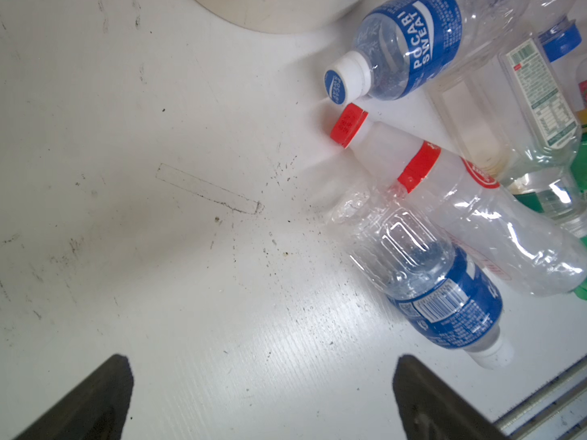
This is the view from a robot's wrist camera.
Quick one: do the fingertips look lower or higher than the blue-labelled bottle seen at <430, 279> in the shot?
lower
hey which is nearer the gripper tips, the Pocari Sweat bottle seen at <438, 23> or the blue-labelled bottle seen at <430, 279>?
blue-labelled bottle
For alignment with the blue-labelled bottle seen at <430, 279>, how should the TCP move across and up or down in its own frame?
right by 11.0 cm; down by 2.6 cm
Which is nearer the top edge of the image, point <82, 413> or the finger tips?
the finger tips
